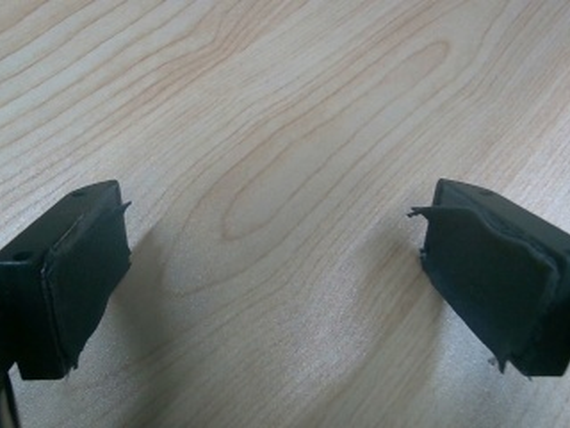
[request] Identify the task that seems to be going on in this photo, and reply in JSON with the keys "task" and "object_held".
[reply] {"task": "none clear; the gripper is open over a bare surface", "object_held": null}
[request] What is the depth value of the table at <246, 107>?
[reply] Approx. 122 mm
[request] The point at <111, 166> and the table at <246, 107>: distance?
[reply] Approx. 46 mm
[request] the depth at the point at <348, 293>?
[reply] Approx. 103 mm
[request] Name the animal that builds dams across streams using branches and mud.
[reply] The beaver
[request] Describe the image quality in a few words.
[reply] Slightly soft and grainy, but clear enough
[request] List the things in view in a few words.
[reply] Two dark gripper fingers, wood-grain surface
